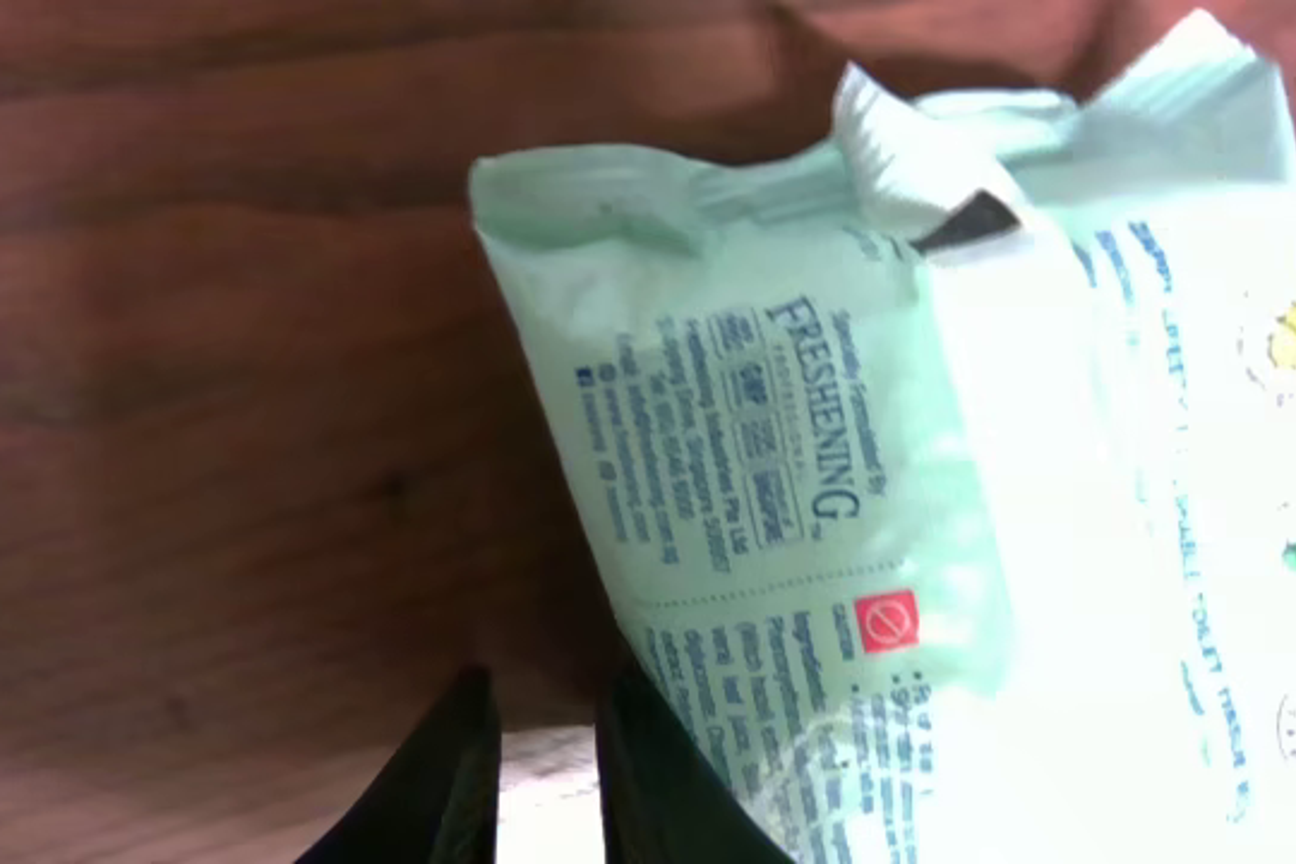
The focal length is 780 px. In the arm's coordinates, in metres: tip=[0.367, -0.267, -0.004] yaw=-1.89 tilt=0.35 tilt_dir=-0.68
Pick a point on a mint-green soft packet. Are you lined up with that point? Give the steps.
Mint-green soft packet: at (884, 339)
Where the gripper would land: (531, 701)
Error right in the picture: about 0.031 m
Error up in the picture: about 0.045 m
Picture right, in the arm's axes = (cos(yaw), sin(yaw)) = (cos(-1.89), sin(-1.89)) = (-0.314, -0.949)
Picture up, in the arm's axes = (-sin(yaw), cos(yaw)) = (0.949, -0.314)
Move = error right * picture right + error up * picture up = 0.031 * (-0.314, -0.949) + 0.045 * (0.949, -0.314) = (0.033, -0.044) m
New position = tip + move = (0.367, -0.267) + (0.033, -0.044) = (0.400, -0.311) m
Distance to move = sqrt(0.033^2 + (-0.044)^2) = 0.055 m
Lined up (within 0.02 m)? 0.055 >= 0.02, so no
